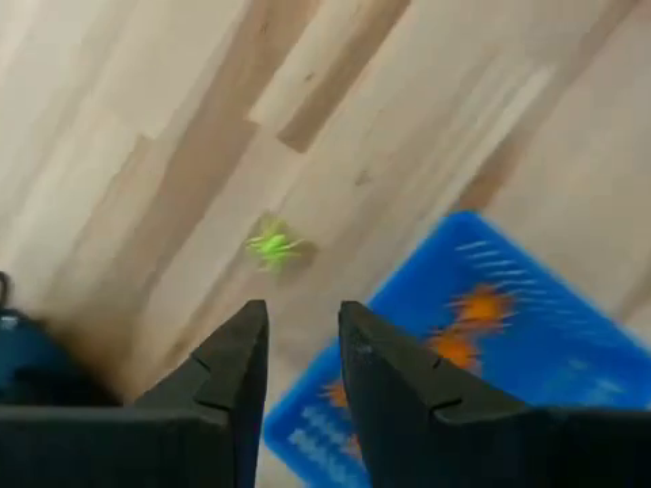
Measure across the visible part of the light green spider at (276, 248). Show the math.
Physical size ~ 2.4 cm
Edges: (262, 231), (286, 260)
Apparent size = sqrt((286 - 262)**2 + (260 - 231)**2) = 38 px
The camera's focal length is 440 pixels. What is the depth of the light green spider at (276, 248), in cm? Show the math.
Depth = focal length * physical size / apparent size = 440 * 2.4 / 38 = 27.8 cm
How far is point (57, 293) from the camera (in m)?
0.32
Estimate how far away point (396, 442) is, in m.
0.07
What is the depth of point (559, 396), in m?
0.24
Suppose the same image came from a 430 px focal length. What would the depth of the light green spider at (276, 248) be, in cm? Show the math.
Depth = focal length * physical size / apparent size = 430 * 2.4 / 38 = 27.2 cm
